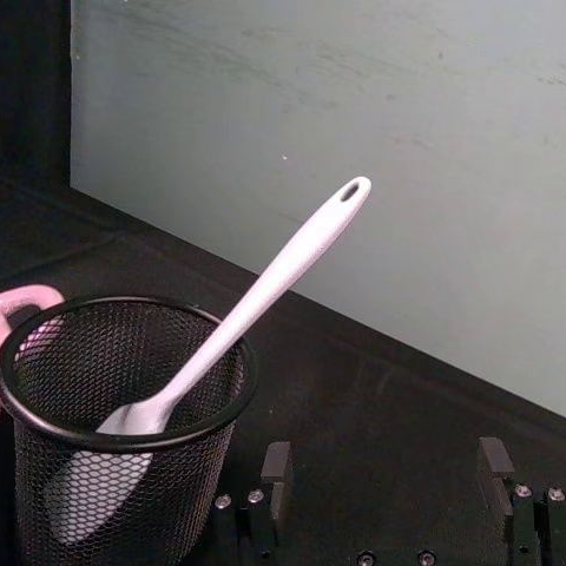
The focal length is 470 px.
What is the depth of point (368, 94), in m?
0.67
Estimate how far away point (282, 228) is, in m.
0.79
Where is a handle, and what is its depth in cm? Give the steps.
Location: (321, 230)
Edges: (155, 402), (369, 180)
Apparent size = sqrt((369 - 155)**2 + (402 - 180)**2) = 308 px
True size ~ 14.0 cm
Depth = focal length * true size / apparent size = 470 * 14.0 / 308 = 21.4 cm
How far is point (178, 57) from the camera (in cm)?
73.4
